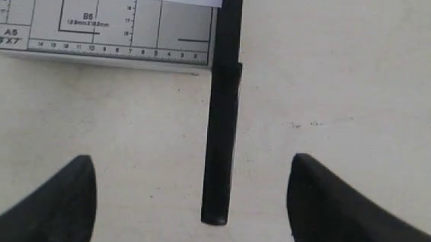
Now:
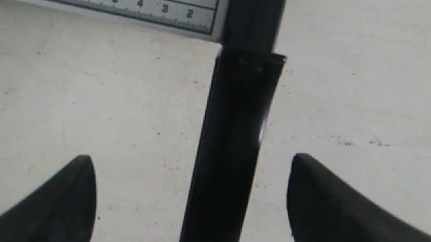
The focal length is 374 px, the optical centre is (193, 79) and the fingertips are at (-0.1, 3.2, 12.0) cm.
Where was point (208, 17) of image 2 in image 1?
[205, 56]
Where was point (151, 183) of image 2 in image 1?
[183, 168]
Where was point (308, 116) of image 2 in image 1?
[271, 112]
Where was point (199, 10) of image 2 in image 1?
[200, 53]
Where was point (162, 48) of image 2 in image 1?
[180, 83]
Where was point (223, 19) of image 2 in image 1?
[213, 56]
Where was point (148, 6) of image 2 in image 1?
[173, 55]
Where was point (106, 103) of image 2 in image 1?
[150, 121]
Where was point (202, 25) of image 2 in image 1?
[202, 61]
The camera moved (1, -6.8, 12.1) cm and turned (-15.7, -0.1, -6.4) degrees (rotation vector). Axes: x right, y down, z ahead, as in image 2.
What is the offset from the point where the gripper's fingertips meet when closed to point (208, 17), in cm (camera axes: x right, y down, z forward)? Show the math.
Same point in image 1: (205, 56)
Lens distortion: small
With the camera's turn undone = (205, 56) rotated by (15.7, 0.1, 6.4) degrees = (215, -50)
Disparity in y = -50 - 17 = -67 px
Pixels from centre = -50 - 79 = -129 px
Depth = (focal length · move down - pixels from centre · move ahead) / disparity = (374 · (-6.8) - (-129) · 12.1) / (-67) = (-2543.2 - (-1560.9)) / (-67) = -982.3 / (-67) = 14.7 cm
Right of the camera = (x - centre x) · depth / focal length = (208 - 193) · 14.7 / 374 = 0.6 cm
Down from the camera = (y - centre y) · depth / focal length = (17 - 79) · 14.7 / 374 = -2.4 cm
From the fingertips = (right, down, depth) - fingertips = (0.6, -2.4, 14.7) - (-0.1, 3.2, 12.0) = (0.7, -5.6, 2.7) cm
Would the fingertips close on that exact spot? no
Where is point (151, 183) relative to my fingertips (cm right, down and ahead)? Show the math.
Same point in image 1: (183, 168)
Lens distortion: small
With the camera's turn undone = (183, 168) rotated by (15.7, 0.1, 6.4) degrees = (180, 63)
Disparity in y = 63 - 183 = -120 px
Pixels from centre = 63 - 79 = -16 px
Depth = (focal length · move down - pixels from centre · move ahead) / disparity = (374 · (-6.8) - (-16) · 12.1) / (-120) = (-2543.2 - (-193.6)) / (-120) = -2349.6 / (-120) = 19.6 cm
Right of the camera = (x - centre x) · depth / focal length = (151 - 193) · 19.6 / 374 = -2.2 cm
Down from the camera = (y - centre y) · depth / focal length = (183 - 79) · 19.6 / 374 = 5.5 cm
From the fingertips = (right, down, depth) - fingertips = (-2.2, 5.5, 19.6) - (-0.1, 3.2, 12.0) = (-2.1, 2.3, 7.6) cm
Would the fingertips close on that exact spot? no
